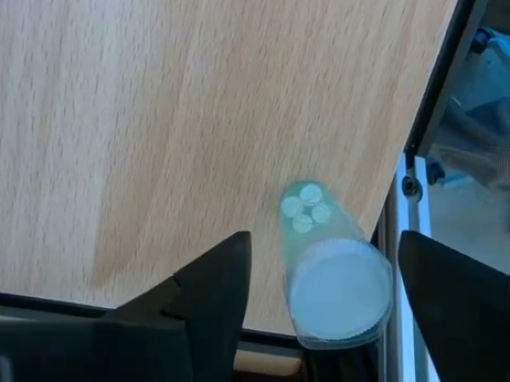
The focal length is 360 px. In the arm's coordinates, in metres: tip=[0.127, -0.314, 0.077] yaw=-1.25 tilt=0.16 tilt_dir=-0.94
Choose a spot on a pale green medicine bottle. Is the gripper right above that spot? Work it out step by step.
Pale green medicine bottle: pixel (322, 265)
Spot straight below the gripper: (323, 248)
Offset right in the picture: about -0.005 m
Offset up in the picture: about 0.005 m (measured parallel to the ground, though from here the point appears below the landing spot)
Picture right, in the arm's axes = (cos(yaw), sin(yaw)) = (cos(-1.25), sin(-1.25)) = (0.315, -0.949)
Picture up, in the arm's axes = (-sin(yaw), cos(yaw)) = (0.949, 0.315)
Move = offset right * picture right + offset up * picture up = -0.005 * (0.315, -0.949) + 0.005 * (0.949, 0.315) = (0.003, 0.006) m
New position = tip + move = (0.127, -0.314) + (0.003, 0.006) = (0.130, -0.308) m
Distance to move = sqrt(0.003^2 + 0.006^2) = 0.007 m
Lined up (within 0.02 m)? 0.007 < 0.02, so yes
